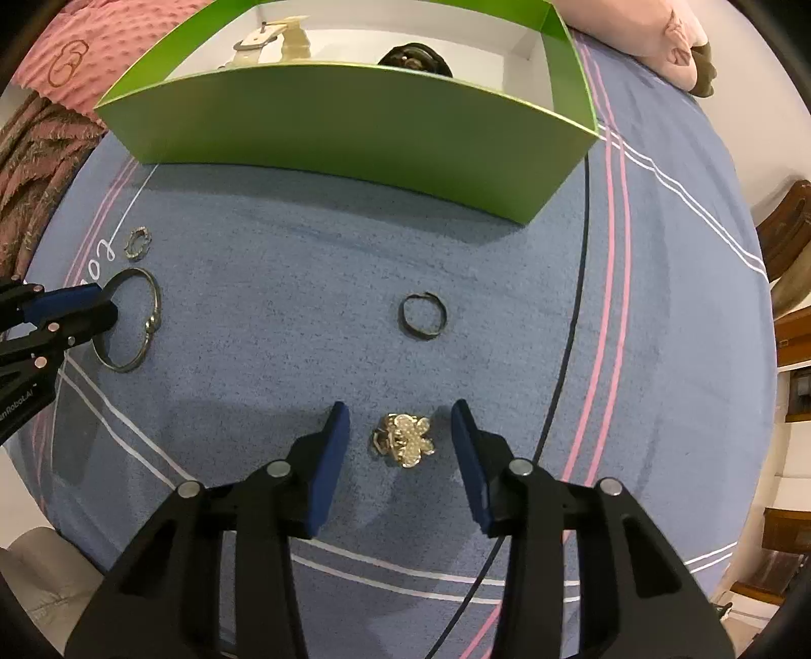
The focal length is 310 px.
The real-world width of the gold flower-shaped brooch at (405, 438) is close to 2.6 cm.
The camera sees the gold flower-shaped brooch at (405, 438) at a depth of 12.1 cm.
